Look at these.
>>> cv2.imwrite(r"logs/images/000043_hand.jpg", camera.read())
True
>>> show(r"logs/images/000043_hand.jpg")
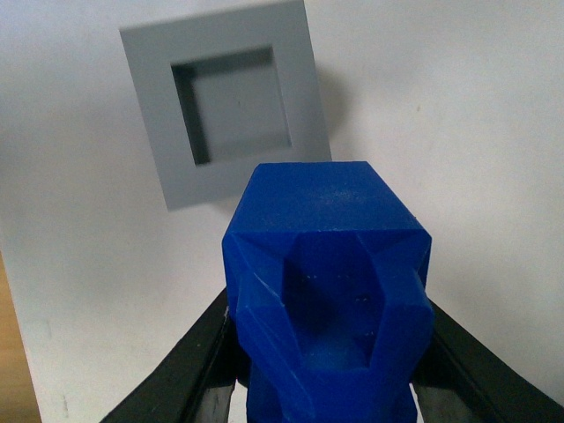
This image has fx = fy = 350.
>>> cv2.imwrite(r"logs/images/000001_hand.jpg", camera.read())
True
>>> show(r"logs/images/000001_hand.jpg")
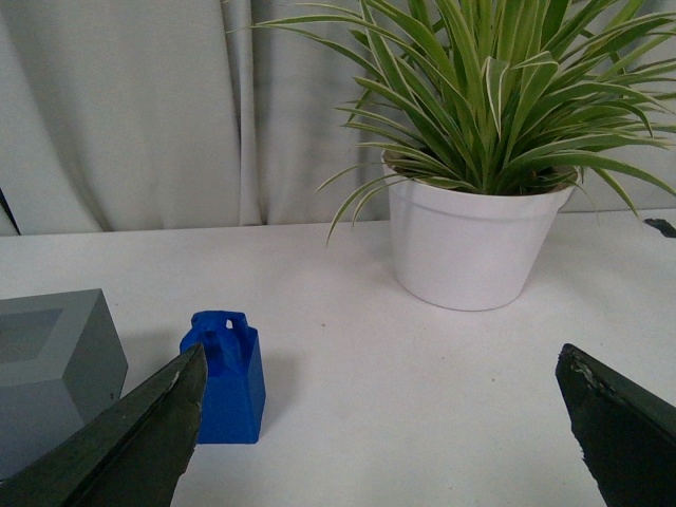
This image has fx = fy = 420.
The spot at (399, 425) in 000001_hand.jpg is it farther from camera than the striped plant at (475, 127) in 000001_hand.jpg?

Nope

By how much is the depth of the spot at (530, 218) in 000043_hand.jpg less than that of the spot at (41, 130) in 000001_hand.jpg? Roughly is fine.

174 mm

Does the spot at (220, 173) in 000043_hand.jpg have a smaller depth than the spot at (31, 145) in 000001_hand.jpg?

Yep

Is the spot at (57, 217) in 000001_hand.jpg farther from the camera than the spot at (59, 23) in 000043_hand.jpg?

Yep

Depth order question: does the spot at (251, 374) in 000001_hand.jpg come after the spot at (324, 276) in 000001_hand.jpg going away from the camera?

Nope

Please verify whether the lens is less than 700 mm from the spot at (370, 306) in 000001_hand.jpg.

Yep

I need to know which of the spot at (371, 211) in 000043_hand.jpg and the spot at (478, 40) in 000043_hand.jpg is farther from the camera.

The spot at (478, 40) in 000043_hand.jpg

